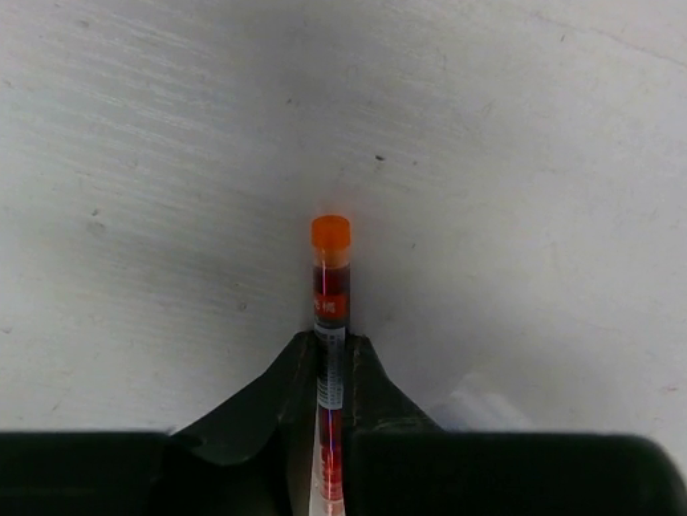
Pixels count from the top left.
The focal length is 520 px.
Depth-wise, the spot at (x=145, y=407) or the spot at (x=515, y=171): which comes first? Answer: The spot at (x=515, y=171).
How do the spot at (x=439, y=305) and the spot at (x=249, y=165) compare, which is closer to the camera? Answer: The spot at (x=249, y=165).
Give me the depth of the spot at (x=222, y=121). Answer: 11.7 cm.
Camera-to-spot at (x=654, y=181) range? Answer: 12.9 cm.
